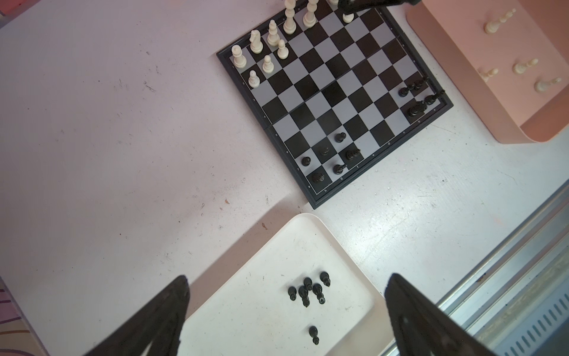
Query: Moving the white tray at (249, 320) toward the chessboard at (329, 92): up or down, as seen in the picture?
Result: up
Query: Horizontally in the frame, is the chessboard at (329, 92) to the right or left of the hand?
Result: right
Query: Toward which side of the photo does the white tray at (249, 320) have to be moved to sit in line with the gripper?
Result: right
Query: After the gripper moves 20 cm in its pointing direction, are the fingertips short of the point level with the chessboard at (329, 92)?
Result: Yes.
